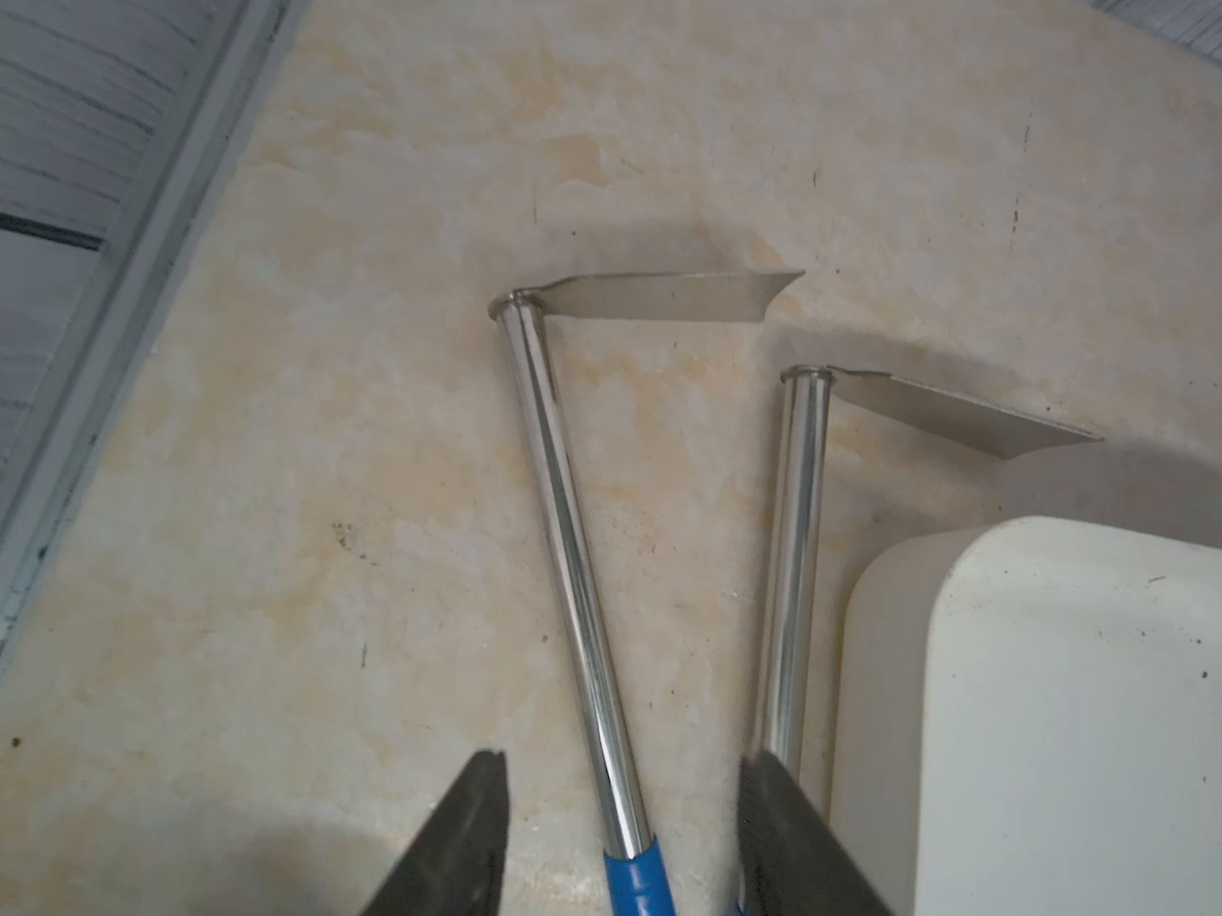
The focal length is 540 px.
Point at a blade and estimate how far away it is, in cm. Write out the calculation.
Position in the image: (1006, 434)
Edge pixels: (834, 382), (1051, 446)
Apparent span = sqrt((1051 - 834)^2 + (446 - 382)^2) = 226 px
Actual span ≈ 11.1 cm
Depth = focal length * actual span / apparent span = 540 * 11.1 / 226 = 26.5 cm
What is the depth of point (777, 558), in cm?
25.4
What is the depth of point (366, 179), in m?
0.269
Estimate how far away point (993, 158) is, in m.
0.318
